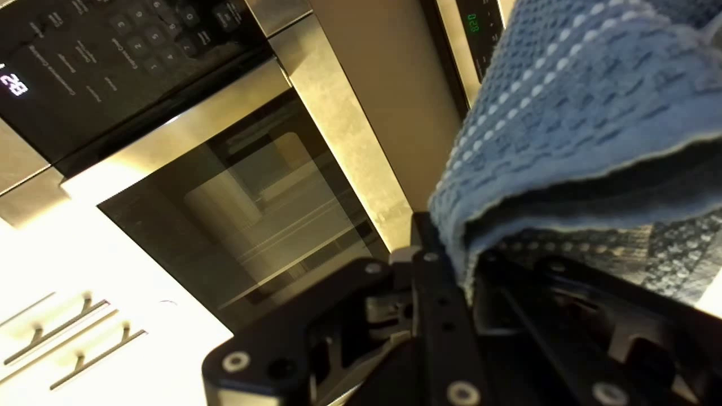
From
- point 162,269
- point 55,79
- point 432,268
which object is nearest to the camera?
point 432,268

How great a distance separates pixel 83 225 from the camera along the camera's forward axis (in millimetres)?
462

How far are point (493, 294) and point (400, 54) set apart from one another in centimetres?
84.8

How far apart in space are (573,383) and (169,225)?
0.505 metres

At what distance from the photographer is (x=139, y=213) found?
47.8cm

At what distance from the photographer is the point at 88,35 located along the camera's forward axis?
38.7 cm

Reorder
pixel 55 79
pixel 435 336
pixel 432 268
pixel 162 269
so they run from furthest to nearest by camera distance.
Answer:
pixel 162 269 > pixel 55 79 > pixel 432 268 > pixel 435 336

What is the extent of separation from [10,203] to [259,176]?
0.254 metres

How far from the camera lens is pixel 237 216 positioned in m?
0.526

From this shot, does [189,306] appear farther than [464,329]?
Yes

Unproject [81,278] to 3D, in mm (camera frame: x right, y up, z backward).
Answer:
(-334, -89, -490)

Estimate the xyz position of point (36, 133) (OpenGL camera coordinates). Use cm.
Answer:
(-32.5, 7.0, -41.2)

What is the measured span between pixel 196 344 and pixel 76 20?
0.421 m

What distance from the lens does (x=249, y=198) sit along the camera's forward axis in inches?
20.45

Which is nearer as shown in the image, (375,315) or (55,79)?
(375,315)

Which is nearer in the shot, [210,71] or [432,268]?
[432,268]

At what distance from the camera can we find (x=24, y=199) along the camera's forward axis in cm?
43.5

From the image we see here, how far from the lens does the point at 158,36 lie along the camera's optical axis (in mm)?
404

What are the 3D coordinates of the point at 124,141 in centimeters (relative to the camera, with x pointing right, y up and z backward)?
(-24.6, 6.4, -42.7)

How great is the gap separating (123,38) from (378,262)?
1.313 ft

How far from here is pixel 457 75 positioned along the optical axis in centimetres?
87.6

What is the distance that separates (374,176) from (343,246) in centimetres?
11.7

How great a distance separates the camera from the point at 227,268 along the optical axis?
1.824 feet
